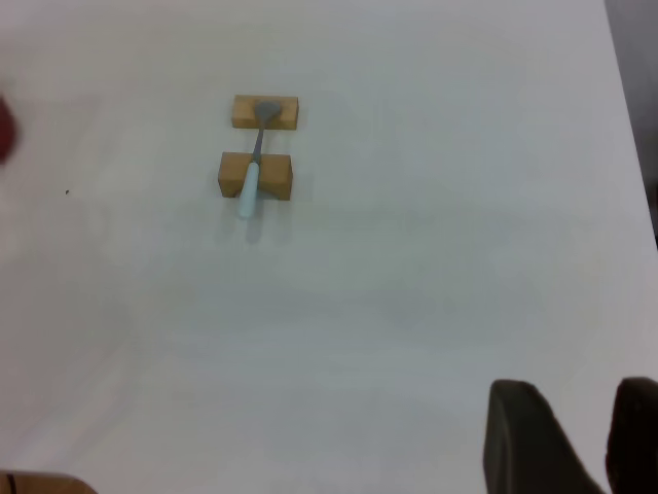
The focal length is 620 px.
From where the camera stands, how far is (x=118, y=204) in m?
0.558

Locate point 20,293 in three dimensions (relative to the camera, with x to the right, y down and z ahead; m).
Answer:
(-0.248, 0.034, 0.515)

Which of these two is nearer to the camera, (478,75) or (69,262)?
(69,262)

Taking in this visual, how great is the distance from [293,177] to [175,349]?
0.187 m

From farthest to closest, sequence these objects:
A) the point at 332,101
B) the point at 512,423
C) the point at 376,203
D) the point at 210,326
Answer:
the point at 332,101
the point at 376,203
the point at 210,326
the point at 512,423

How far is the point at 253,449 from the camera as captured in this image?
45.1cm

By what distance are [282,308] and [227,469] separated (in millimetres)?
129

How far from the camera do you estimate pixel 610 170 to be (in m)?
0.570

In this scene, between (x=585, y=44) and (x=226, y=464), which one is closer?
(x=226, y=464)

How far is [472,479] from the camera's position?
1.442 ft

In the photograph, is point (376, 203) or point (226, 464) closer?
point (226, 464)

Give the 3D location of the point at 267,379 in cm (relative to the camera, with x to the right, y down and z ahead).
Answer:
(-4.3, 9.6, 47.6)

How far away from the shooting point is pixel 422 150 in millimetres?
584

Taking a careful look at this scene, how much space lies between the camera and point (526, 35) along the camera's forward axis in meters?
0.657

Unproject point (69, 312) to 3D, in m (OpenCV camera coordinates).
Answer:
(-0.204, 0.048, 0.506)

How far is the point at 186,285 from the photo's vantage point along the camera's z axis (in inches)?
20.36

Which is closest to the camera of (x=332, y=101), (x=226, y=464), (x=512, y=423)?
(x=512, y=423)

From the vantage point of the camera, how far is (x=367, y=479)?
0.440 metres

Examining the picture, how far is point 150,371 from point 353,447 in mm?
164

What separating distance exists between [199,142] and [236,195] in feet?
0.245

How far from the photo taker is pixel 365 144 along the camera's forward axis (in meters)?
0.588

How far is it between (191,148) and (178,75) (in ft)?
0.317

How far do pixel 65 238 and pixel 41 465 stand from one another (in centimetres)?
19.0
